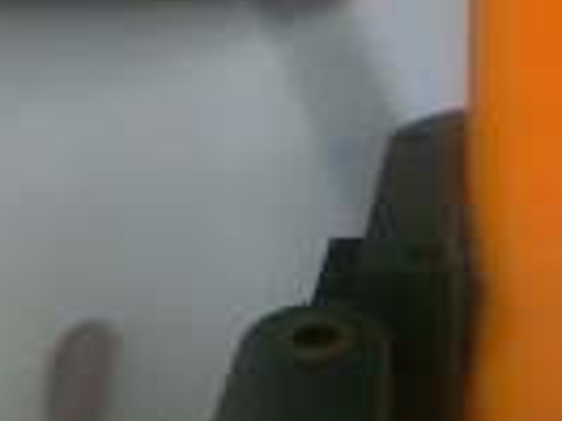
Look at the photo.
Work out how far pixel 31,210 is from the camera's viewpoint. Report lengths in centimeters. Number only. 17
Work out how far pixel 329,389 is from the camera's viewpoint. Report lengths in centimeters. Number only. 7
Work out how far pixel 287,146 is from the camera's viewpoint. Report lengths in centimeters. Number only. 18
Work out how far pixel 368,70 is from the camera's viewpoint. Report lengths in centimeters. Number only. 19
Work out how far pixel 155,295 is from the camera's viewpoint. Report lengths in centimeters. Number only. 16
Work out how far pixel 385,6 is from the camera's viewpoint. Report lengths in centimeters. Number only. 20
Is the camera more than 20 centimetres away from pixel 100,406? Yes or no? No
